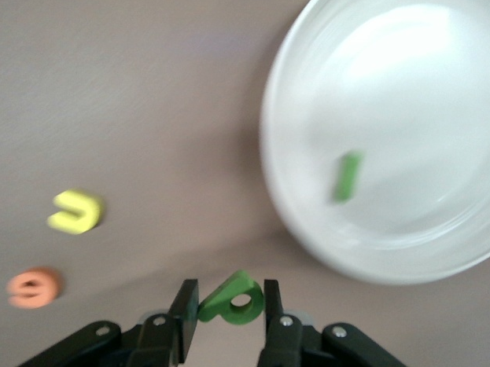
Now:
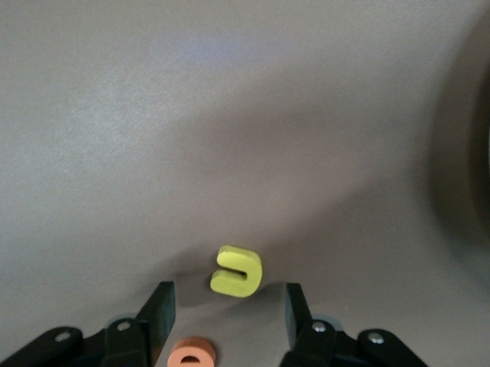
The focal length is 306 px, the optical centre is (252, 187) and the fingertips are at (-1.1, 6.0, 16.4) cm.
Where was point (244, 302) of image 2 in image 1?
[83, 238]
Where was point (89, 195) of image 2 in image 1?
out of view
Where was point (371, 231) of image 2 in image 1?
[191, 189]
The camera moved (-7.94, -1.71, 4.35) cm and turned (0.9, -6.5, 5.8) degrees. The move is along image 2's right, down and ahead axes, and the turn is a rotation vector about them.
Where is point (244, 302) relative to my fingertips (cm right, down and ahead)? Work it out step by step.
Same point in image 1: (83, 238)
Lens distortion: small
Corrected for the turn = (83, 238) rotated by (-0.9, 6.5, -5.8) degrees = (131, 254)
Parallax in x = 131 − 244 = -113 px
Pixels from centre = 131 − 252 = -121 px
Depth = (focal length × move right − pixels from centre × move ahead) ÷ parallax = (306 × (-7.94) − (-121) × 4.35) ÷ (-113) = (-2429.64 − (-526.35)) ÷ (-113) = -1903.29 ÷ (-113) = 16.8 cm
Right of the camera = (x − centre x) × depth ÷ focal length = (244 − 252) × 16.8 ÷ 306 = -0.4 cm
Down from the camera = (y − centre y) × depth ÷ focal length = (302 − 187) × 16.8 ÷ 306 = 6.3 cm
Offset = (right, down, depth) − fingertips = (-0.4, 6.3, 16.8) − (-1.1, 6.0, 16.4) = (0.7, 0.3, 0.4) cm
Between the fingers? yes
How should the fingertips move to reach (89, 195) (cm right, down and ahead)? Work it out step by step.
Same point in image 1: out of view, so can't triangulate
Depth ≈ 15.1 cm
Right of the camera = (x − centre x) × depth ÷ focal length = (89 − 252) × 15.1 ÷ 306 = -8.0 cm
Down from the camera = (y − centre y) × depth ÷ focal length = (195 − 187) × 15.1 ÷ 306 = 0.4 cm
Offset = (right, down, depth) − fingertips = (-8.0, 0.4, 15.1) − (-1.1, 6.0, 16.4) = (-6.9, -5.6, -1.3) cm
Between the fingers? no
